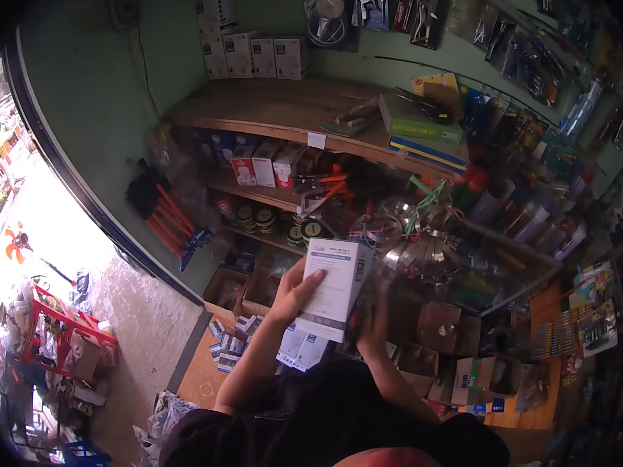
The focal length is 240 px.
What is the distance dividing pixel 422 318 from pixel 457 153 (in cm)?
118.7

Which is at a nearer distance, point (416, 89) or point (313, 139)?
point (313, 139)

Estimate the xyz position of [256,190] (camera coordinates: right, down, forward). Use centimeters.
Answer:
(-22.9, -17.9, 96.7)

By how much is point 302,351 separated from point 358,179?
2.479ft

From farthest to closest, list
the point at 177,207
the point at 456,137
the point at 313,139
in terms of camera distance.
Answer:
the point at 177,207 → the point at 313,139 → the point at 456,137

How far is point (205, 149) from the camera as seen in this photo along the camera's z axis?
97.6 cm

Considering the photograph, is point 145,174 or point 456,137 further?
point 145,174

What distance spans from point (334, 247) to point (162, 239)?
2.702ft

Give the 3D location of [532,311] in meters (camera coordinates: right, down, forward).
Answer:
(1.494, 0.527, 1.043)

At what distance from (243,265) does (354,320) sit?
1227mm

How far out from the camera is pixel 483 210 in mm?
709

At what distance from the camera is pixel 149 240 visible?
85.8 cm

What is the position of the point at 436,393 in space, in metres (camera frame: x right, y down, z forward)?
(0.787, 1.021, 1.122)

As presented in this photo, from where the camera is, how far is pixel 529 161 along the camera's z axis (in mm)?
640

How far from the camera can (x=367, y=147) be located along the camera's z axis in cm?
55.6

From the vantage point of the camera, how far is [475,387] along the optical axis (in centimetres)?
81.6

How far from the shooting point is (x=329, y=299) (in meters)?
0.422

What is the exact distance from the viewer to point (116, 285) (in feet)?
5.571

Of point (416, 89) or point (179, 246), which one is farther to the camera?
point (179, 246)

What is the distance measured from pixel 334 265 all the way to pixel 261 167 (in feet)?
1.932

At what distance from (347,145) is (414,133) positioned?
0.171 m

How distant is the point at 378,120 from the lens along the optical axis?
588 mm

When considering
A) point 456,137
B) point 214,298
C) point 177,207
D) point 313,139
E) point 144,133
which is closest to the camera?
point 456,137
